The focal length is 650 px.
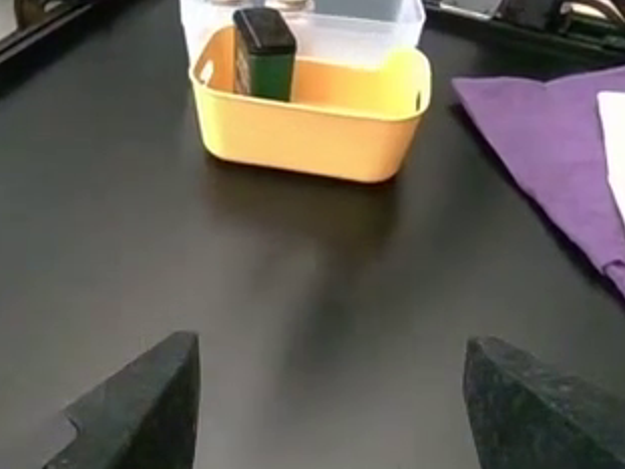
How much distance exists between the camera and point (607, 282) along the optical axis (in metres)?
0.41

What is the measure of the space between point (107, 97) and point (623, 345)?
38.9cm

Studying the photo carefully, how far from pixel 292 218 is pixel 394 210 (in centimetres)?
6.9

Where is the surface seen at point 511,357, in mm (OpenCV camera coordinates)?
(29, 18, 97)

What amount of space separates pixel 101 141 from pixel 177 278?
0.14 metres

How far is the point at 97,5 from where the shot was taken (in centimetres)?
58.0

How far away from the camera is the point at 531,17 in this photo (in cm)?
63.5

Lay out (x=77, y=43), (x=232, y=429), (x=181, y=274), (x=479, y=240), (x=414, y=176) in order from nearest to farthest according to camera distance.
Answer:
(x=232, y=429), (x=181, y=274), (x=479, y=240), (x=414, y=176), (x=77, y=43)

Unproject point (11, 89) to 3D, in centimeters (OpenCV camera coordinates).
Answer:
(-23.3, -11.2, 48.6)

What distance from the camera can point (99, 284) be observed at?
0.36 metres

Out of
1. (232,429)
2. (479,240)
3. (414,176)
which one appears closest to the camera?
(232,429)

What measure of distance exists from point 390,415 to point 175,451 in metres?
0.25

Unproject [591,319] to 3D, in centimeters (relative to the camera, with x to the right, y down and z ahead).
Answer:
(15.8, 4.8, 38.3)

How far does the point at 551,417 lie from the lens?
80 mm

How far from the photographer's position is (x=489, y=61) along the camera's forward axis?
60.2 centimetres

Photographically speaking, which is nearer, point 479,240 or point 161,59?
point 479,240

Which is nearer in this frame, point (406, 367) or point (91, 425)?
point (91, 425)

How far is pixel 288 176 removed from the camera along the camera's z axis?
447 mm

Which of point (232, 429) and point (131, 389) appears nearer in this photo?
point (131, 389)

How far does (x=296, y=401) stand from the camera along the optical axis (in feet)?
1.04

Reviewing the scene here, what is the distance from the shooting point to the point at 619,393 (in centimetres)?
34.6

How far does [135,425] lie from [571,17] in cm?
67.7

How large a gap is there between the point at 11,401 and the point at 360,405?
16.8 centimetres
